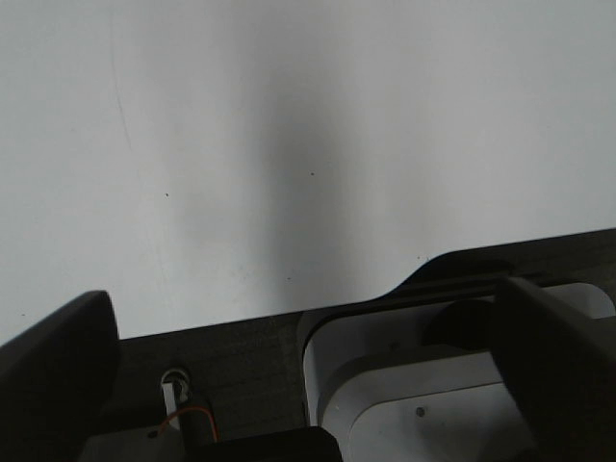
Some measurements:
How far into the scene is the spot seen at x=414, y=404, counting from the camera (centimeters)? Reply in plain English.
Approximately 50.4 cm.
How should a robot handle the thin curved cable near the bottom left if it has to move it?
It should grip the cable gently and move it slowly, without pulling hard or bending it sharply.
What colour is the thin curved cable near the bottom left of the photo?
The thin cable is orange-red.
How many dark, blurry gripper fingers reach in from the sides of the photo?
There are two gripper fingers, one on each side.
